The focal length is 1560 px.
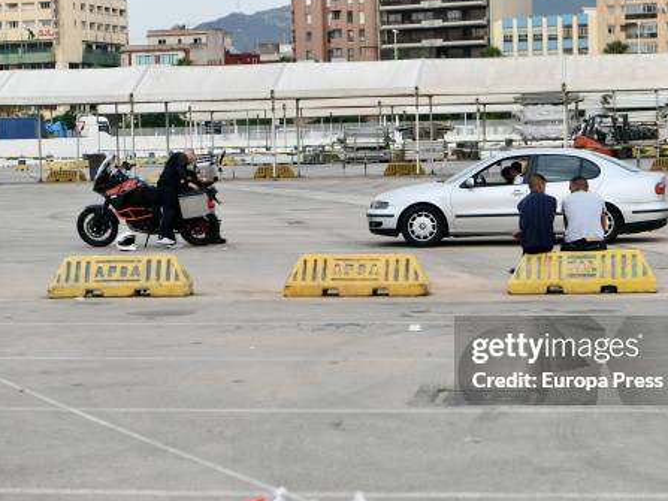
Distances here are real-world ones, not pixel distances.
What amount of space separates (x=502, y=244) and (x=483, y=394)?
13.2 metres

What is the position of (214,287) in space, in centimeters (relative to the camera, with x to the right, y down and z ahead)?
(-148, 46, 1943)

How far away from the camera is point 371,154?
5903 centimetres

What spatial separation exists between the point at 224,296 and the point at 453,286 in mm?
2765

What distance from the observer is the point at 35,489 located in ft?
28.3

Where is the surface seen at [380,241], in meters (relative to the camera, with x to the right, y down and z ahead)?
(0.75, -0.15, 25.46)

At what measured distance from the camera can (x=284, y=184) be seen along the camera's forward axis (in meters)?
47.2

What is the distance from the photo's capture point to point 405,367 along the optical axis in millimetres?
12797

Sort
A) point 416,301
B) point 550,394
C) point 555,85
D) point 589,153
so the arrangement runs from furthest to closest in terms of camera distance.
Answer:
point 555,85 → point 589,153 → point 416,301 → point 550,394

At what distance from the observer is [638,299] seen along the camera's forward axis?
17046 millimetres

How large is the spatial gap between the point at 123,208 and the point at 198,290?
5.70 metres

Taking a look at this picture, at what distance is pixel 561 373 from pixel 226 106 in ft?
194

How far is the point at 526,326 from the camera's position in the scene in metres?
14.8

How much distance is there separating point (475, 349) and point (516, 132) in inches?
2001

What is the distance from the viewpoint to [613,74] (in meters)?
48.7

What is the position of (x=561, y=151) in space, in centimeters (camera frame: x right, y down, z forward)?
(342, -148, 2346)

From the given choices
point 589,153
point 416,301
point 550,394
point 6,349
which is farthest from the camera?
point 589,153

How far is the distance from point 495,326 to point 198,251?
395 inches

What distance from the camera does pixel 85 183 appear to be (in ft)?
169

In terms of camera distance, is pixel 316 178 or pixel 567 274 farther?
pixel 316 178

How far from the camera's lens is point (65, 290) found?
61.6 feet

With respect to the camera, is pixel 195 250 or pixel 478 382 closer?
pixel 478 382

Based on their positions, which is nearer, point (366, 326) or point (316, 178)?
point (366, 326)
